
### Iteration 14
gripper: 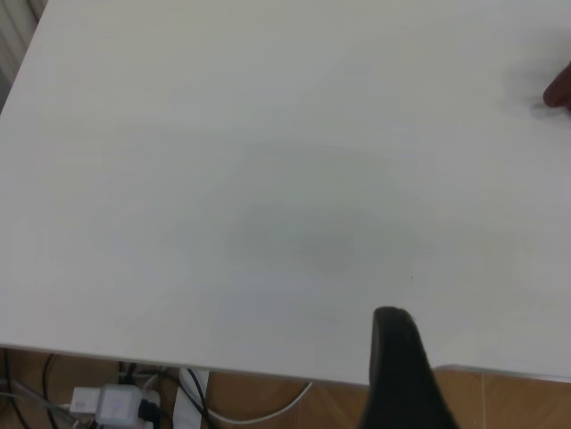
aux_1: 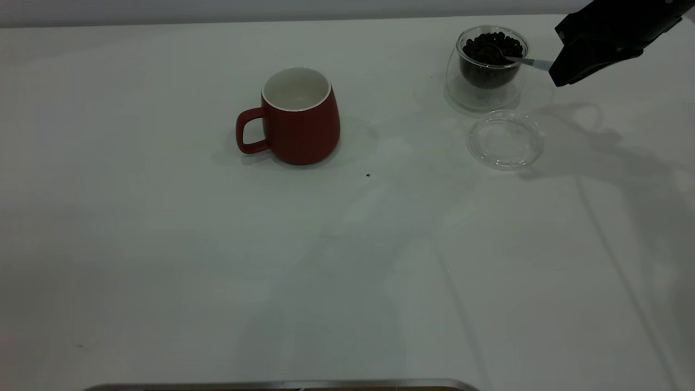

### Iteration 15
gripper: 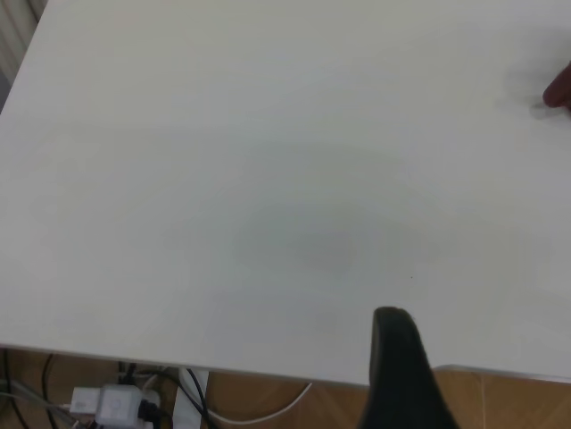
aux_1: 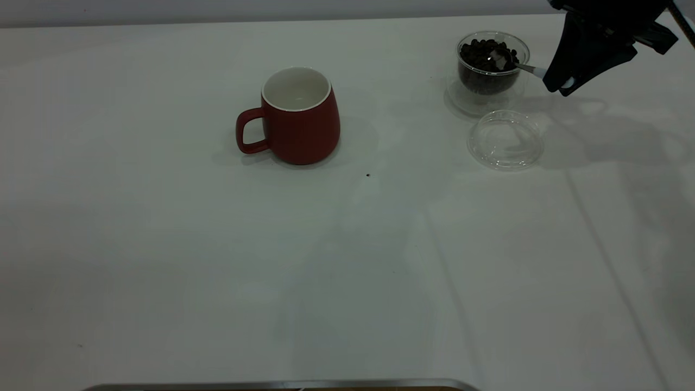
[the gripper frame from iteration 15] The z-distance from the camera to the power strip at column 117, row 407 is 106.2 centimetres.

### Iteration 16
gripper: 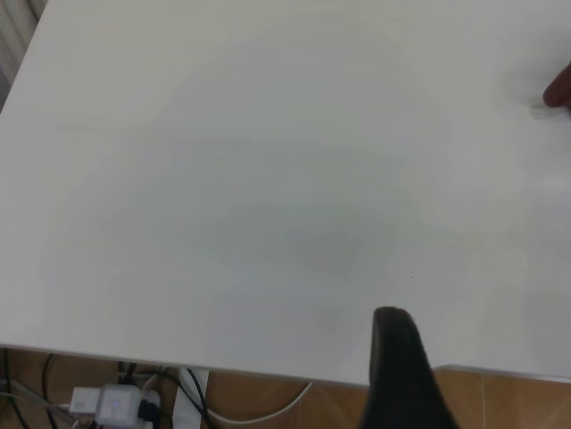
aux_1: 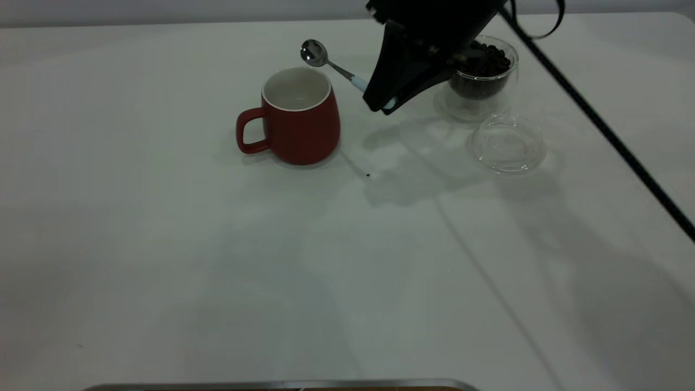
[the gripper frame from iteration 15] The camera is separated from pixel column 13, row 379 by 125.1 centimetres.
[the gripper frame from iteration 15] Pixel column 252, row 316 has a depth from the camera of 47.8 centimetres.
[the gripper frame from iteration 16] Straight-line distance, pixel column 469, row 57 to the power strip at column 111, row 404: 88.8 centimetres.
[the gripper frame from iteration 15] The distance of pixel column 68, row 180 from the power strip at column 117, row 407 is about 67.5 centimetres.
